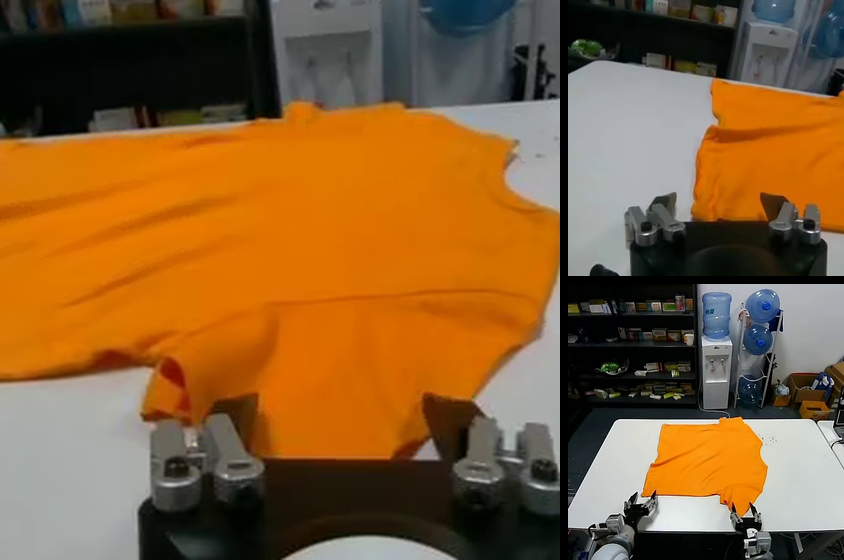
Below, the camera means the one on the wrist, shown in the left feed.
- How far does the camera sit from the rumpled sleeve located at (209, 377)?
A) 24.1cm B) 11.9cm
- A
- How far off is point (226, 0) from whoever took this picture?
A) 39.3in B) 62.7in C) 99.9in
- B
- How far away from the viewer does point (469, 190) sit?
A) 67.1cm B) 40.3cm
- B
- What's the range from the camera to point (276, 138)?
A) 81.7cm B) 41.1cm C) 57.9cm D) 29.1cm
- C
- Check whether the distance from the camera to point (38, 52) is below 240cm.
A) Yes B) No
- A
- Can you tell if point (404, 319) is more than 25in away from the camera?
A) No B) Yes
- A
